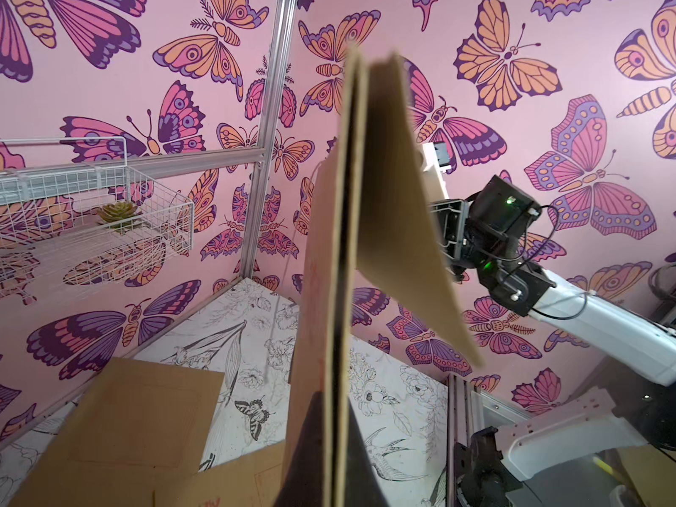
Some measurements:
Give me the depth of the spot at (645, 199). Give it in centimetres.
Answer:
58.2 centimetres
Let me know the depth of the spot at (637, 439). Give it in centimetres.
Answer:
40.4 centimetres
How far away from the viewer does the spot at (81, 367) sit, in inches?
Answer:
21.6 inches
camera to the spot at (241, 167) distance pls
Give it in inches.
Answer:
31.0 inches
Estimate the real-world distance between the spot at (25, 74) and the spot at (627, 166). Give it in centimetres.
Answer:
98.5 centimetres
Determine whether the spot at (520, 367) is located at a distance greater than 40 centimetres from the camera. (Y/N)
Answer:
Y
